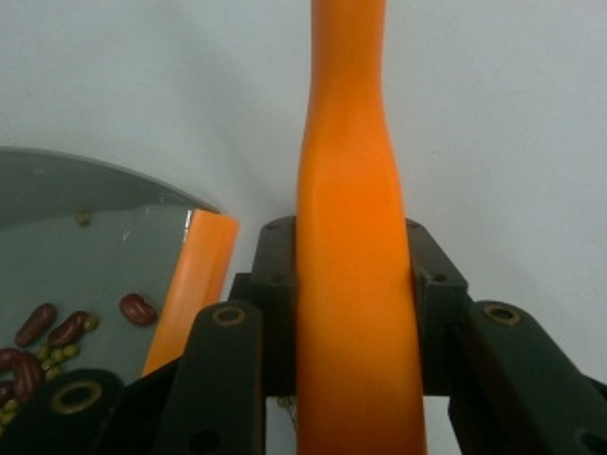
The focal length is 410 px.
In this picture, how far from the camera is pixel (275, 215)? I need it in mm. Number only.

158

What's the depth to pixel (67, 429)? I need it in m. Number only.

0.051

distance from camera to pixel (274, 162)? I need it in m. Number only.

0.166

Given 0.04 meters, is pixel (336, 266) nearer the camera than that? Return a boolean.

false

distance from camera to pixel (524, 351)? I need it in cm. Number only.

6.1

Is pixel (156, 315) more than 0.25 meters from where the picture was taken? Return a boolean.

false

